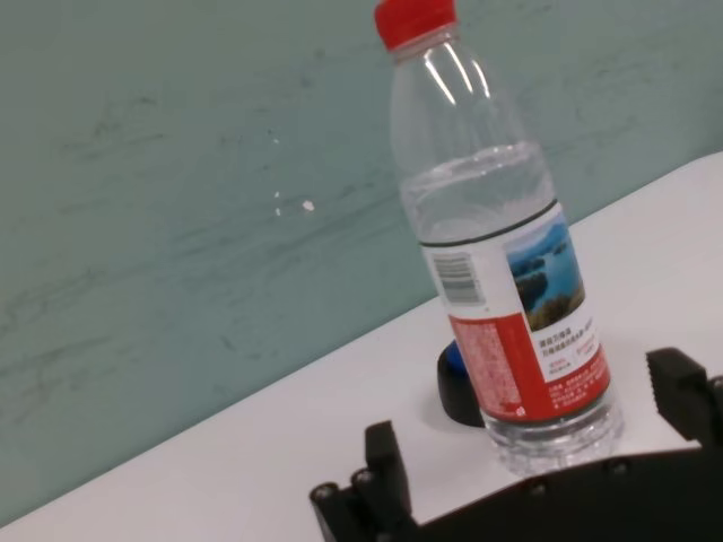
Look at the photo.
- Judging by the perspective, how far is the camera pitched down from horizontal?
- Around 15 degrees
